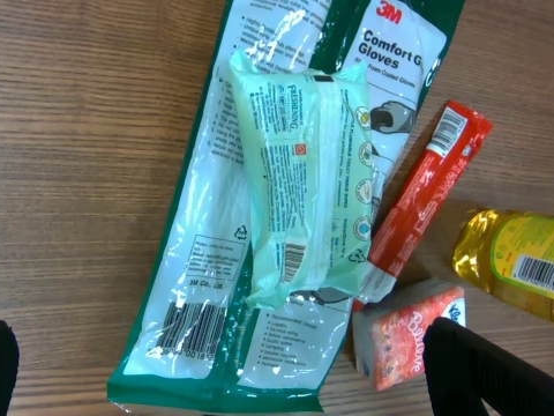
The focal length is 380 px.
camera-to-pale green wipes packet @ (304, 113) distance: 17.8 cm
required vertical TCP shift to the pale green wipes packet @ (304, 113), wrist frame: 3.4 cm up
camera-to-bottle @ (524, 252) distance: 23.0 cm
lateral correction for the bottle @ (524, 252): 18.3 cm right
the pale green wipes packet @ (304, 113) left or right of hand: Right
